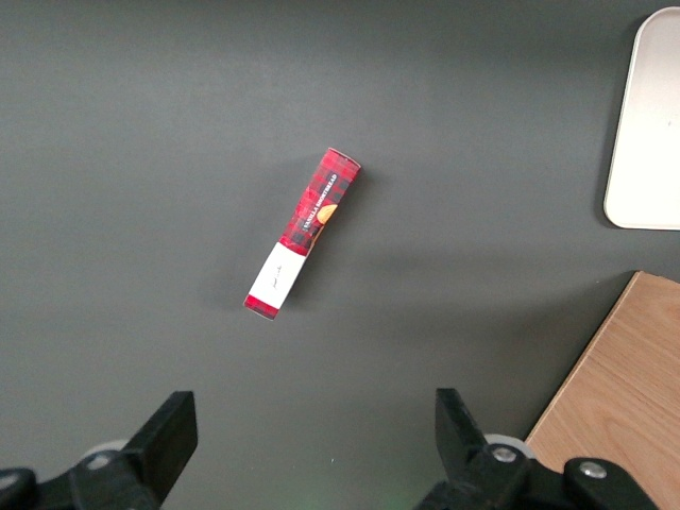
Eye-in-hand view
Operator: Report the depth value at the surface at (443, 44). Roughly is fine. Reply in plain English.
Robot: Measured from the camera, the surface at (443, 44) is 50 centimetres away.
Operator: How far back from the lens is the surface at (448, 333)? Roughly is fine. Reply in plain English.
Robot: The surface at (448, 333) is at a depth of 59 centimetres.
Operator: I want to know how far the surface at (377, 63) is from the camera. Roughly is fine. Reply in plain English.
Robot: The surface at (377, 63) is at a depth of 50 centimetres.
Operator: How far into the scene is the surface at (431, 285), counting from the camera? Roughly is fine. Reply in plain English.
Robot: From where the picture was taken, the surface at (431, 285) is about 57 centimetres away.
